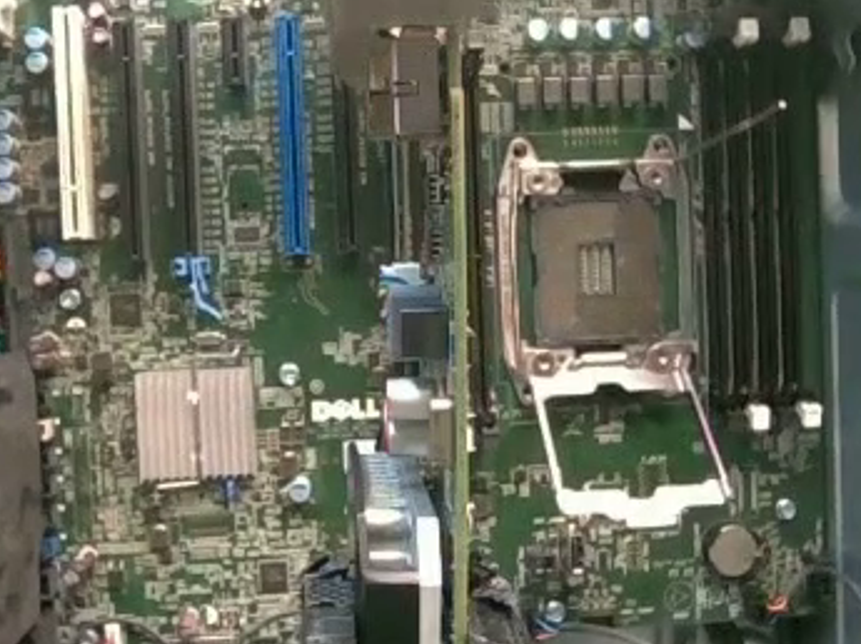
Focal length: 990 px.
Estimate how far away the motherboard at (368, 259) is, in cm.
38.2
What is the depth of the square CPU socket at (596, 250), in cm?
38.4
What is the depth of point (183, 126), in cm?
37.3
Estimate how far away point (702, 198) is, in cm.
38.6
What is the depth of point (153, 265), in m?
0.377
